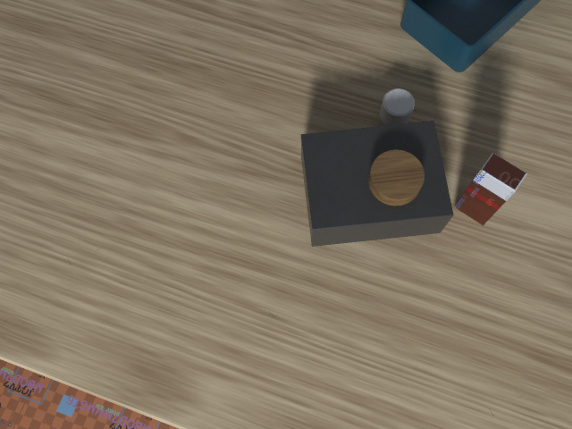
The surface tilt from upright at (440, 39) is 0°.
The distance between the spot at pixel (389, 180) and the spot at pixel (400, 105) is 8.8 centimetres.
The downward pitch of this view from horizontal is 71°.
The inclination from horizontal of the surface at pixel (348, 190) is 0°.
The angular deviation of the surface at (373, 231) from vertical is 0°.
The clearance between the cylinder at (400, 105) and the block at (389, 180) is 1.8 centimetres.
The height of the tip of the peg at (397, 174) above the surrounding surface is 1.3 centimetres.
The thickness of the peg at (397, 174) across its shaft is 3.8 centimetres.
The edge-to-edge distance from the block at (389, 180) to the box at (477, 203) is 1.4 centimetres.
